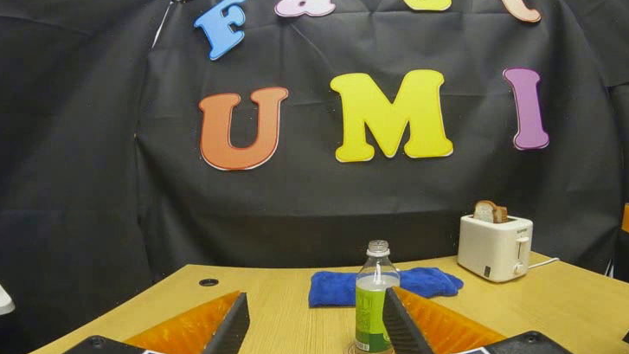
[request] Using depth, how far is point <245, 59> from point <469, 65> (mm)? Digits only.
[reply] 708
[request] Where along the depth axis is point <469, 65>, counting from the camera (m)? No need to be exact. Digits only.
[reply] 0.68
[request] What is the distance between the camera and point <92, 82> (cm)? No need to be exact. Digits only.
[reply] 59
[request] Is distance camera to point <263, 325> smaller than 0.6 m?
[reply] Yes.
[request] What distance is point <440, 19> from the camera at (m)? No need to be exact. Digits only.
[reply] 0.69
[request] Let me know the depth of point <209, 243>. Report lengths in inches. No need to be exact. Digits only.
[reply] 29
